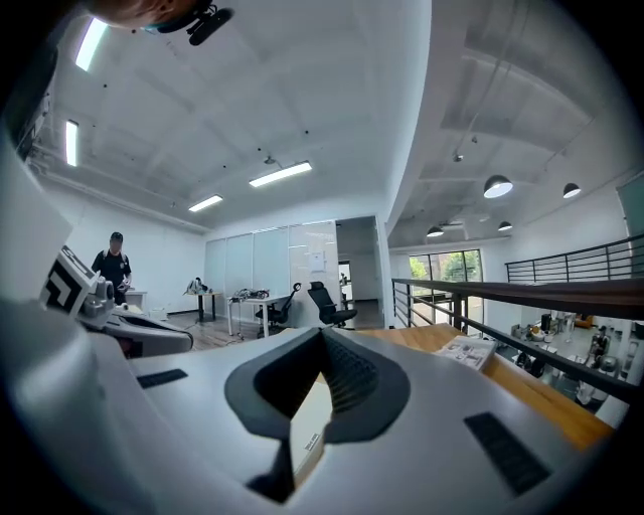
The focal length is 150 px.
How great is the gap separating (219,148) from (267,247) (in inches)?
98.20

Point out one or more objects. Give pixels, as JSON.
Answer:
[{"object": "black railing", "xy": [543, 290]}]

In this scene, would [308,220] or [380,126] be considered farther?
[308,220]

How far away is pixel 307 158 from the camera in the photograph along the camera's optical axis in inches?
116.52

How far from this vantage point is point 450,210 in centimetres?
450.2

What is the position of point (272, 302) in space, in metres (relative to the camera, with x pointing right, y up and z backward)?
(-0.866, -0.879, -2.512)

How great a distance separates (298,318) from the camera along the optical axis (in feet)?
10.431

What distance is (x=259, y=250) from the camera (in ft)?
12.105

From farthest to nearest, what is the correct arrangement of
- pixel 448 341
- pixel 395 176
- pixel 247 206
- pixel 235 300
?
pixel 247 206, pixel 235 300, pixel 395 176, pixel 448 341

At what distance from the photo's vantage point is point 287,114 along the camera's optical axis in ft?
6.506

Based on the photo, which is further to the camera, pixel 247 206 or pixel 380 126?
pixel 247 206

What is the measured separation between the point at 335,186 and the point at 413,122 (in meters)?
2.564

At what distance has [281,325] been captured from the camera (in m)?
3.203

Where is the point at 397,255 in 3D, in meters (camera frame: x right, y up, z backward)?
(2.933, -0.147, -5.468)

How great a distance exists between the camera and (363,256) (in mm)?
5942

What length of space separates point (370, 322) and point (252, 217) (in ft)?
13.275

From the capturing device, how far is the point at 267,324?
2308 millimetres

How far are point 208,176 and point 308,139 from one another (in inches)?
106.38
